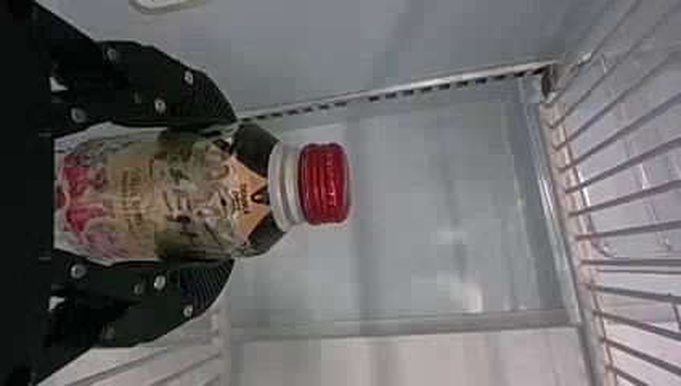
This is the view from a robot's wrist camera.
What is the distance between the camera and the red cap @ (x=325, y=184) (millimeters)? approx. 139 mm
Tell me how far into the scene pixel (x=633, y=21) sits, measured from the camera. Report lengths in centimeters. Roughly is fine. approx. 17 cm
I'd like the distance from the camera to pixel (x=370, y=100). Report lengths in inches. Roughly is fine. approx. 11 in
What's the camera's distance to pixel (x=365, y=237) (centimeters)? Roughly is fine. approx. 30 cm
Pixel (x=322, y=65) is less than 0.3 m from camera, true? yes
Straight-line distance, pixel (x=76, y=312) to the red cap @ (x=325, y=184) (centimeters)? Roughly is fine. approx. 9 cm
